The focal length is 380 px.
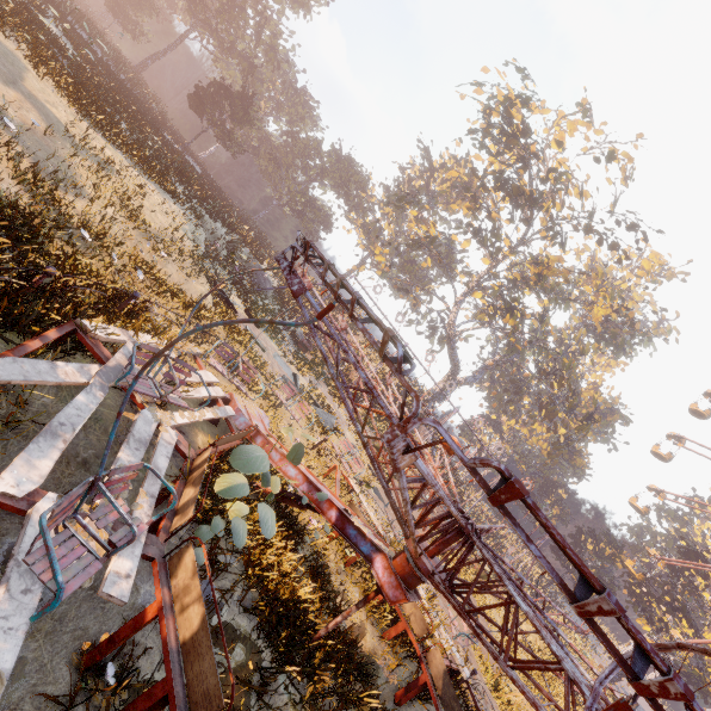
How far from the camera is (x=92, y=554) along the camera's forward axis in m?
2.89

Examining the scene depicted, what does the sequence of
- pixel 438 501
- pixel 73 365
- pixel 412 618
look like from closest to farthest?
pixel 438 501
pixel 73 365
pixel 412 618

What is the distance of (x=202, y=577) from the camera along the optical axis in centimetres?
543

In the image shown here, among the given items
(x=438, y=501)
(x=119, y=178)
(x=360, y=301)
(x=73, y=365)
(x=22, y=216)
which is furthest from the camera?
(x=119, y=178)

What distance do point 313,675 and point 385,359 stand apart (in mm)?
6478

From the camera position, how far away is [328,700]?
20.3 ft

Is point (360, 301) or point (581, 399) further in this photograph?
point (581, 399)

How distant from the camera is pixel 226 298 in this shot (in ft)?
54.5

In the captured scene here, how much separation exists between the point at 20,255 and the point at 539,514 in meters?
7.78

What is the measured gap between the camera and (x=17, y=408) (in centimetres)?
459

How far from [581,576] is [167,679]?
3753mm

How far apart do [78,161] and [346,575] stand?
46.1ft

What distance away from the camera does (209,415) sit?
707 centimetres

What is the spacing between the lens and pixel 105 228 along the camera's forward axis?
10.1 metres

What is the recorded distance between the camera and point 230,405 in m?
8.60

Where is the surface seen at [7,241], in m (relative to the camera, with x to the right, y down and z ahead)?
(-5.15, -1.69, 5.60)

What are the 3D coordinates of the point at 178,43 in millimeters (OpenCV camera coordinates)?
(-21272, -37489, 45056)

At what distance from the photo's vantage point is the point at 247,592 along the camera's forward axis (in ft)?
18.4

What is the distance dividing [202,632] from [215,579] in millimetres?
2147

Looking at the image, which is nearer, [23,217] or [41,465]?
[41,465]

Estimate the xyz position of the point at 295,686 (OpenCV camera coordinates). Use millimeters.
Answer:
(-838, 4602, 5401)

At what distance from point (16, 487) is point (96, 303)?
4.78m

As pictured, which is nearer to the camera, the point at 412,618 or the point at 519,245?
the point at 412,618
